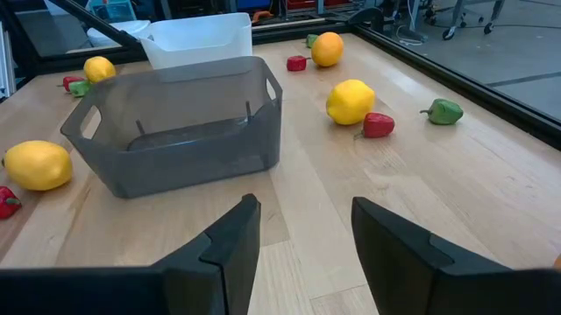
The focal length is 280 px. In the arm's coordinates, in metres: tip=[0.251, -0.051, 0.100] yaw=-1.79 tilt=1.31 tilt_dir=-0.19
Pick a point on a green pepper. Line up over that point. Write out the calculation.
Green pepper: pixel (444, 112)
Where the gripper would land: below the picture
Gap right in the picture ≈ 0.177 m
Gap up in the picture ≈ 0.232 m
Picture right, in the arm's axes = (cos(yaw), sin(yaw)) = (cos(-1.79), sin(-1.79)) = (-0.217, -0.976)
Picture up, in the arm's axes = (-sin(yaw), cos(yaw)) = (0.976, -0.217)
Move = gap right · picture right + gap up · picture up = 0.177 · (-0.217, -0.976) + 0.232 · (0.976, -0.217) = (0.188, -0.223) m
Target = tip + move = (0.251, -0.051) + (0.188, -0.223) = (0.439, -0.274) m
Length of the move = √(0.188² + (-0.223)²) = 0.292 m
Already lined up (within 0.02 m)? 0.292 ≥ 0.02, so no
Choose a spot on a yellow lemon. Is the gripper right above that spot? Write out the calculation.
Yellow lemon: pixel (351, 95)
Where the gripper would land: below the picture
Gap right in the picture ≈ 0.065 m
Gap up in the picture ≈ 0.238 m
Picture right, in the arm's axes = (cos(yaw), sin(yaw)) = (cos(-1.79), sin(-1.79)) = (-0.217, -0.976)
Picture up, in the arm's axes = (-sin(yaw), cos(yaw)) = (0.976, -0.217)
Move = gap right · picture right + gap up · picture up = 0.065 · (-0.217, -0.976) + 0.238 · (0.976, -0.217) = (0.218, -0.115) m
Target = tip + move = (0.251, -0.051) + (0.218, -0.115) = (0.469, -0.166) m
Length of the move = √(0.218² + (-0.115)²) = 0.246 m
Lined up (within 0.02 m)? 0.246 ≥ 0.02, so no
